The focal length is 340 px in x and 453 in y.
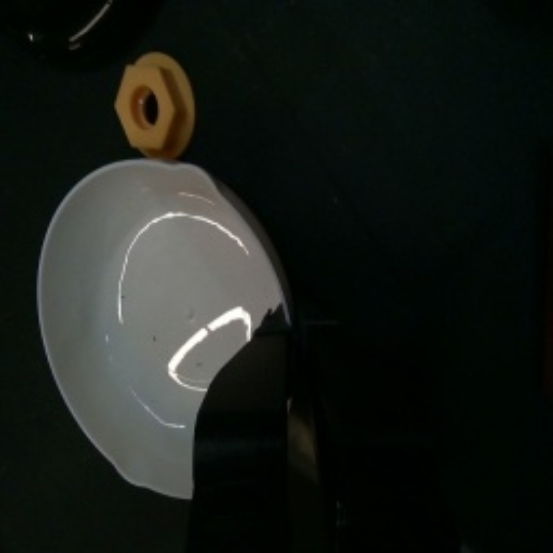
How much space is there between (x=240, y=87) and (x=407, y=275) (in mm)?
94

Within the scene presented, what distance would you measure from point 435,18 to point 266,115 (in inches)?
2.76

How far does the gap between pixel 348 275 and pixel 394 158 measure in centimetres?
4.1

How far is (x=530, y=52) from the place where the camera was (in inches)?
4.83

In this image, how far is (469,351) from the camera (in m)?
0.15

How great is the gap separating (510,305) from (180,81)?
0.16 m

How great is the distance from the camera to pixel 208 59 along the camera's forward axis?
145 millimetres

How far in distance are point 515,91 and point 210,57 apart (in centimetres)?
12.1

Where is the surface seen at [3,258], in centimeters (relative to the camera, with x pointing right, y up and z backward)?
(-15.2, 0.7, -18.6)

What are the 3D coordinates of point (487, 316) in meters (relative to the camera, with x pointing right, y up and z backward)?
(0.089, -0.013, -0.143)

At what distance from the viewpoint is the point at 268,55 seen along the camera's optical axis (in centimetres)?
14.0

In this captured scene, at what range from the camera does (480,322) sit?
0.473ft

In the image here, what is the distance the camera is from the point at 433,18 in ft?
0.42

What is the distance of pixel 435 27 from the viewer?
12.7 cm

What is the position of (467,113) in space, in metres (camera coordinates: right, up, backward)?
(0.073, 0.047, -0.130)

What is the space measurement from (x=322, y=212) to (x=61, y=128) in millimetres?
130

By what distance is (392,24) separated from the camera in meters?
0.13

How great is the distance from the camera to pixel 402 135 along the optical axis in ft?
0.45
